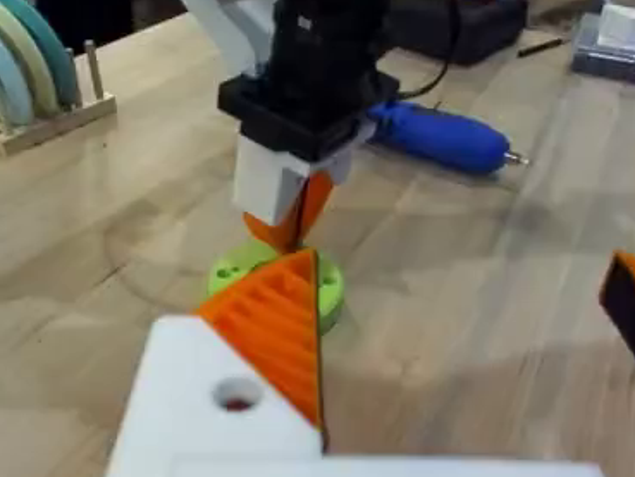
- the spot at 432,446 camera distance (millimeters): 336
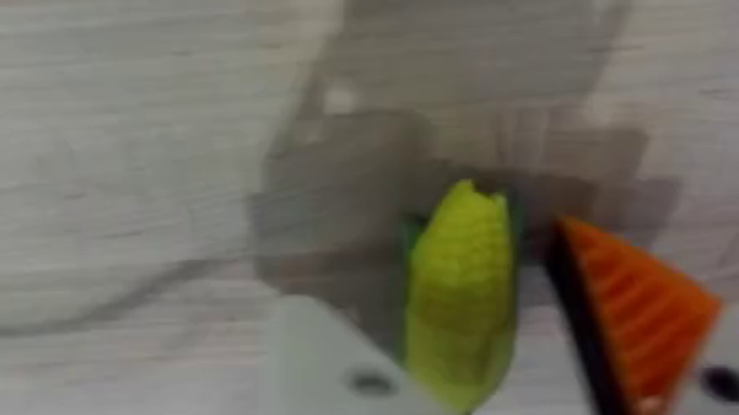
- the vegetable near 459,289 camera distance (millimeters): 179
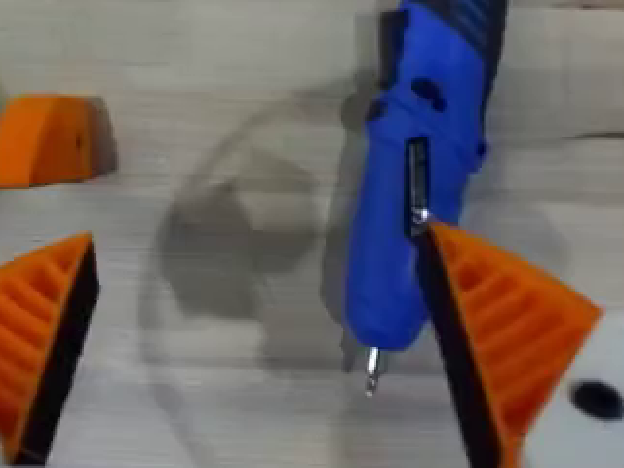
- the spot at 119,84 camera distance (millimeters): 342
